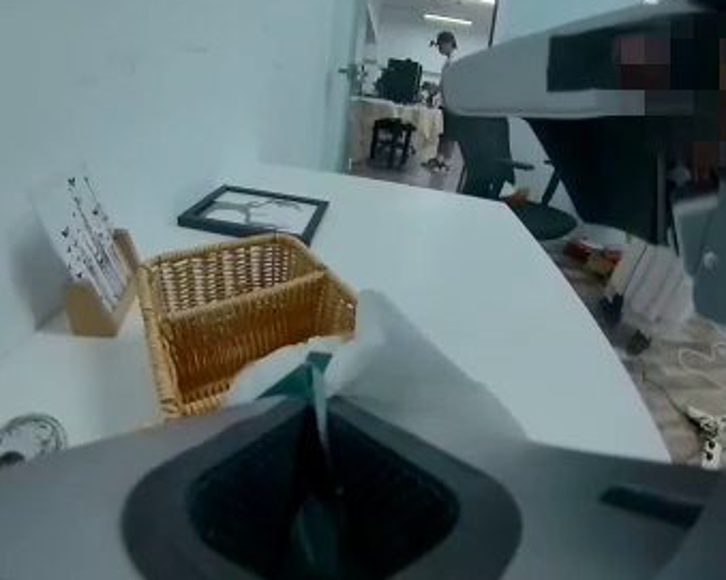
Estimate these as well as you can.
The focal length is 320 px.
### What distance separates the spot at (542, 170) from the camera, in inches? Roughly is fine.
I'd estimate 80 in.

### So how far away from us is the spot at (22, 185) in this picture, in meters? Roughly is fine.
0.16 m.

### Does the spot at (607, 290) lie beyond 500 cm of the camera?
No

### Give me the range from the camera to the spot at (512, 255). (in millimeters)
Somewhere near 492 mm.

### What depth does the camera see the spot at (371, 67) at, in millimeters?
Depth: 2807 mm.

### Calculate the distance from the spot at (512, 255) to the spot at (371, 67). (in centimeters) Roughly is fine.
About 319 cm, straight-line.

